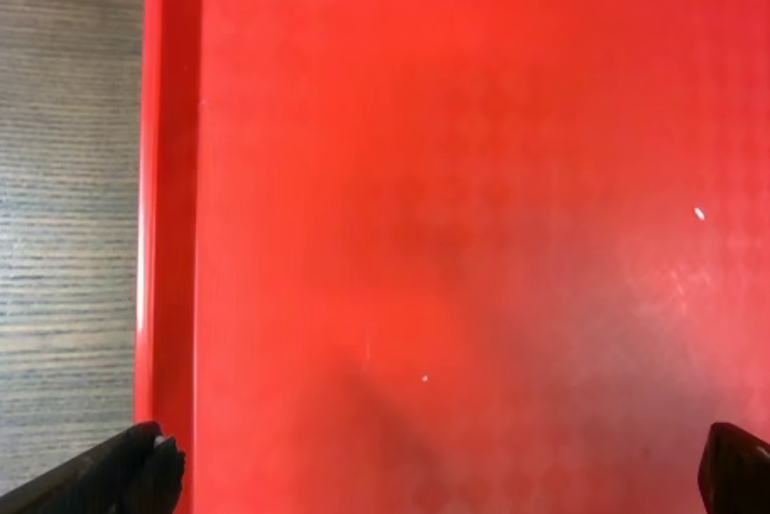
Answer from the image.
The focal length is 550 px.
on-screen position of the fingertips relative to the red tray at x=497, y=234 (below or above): below
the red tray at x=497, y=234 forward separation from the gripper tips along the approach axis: 5.0 inches
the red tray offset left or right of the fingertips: 0.9 inches to the right
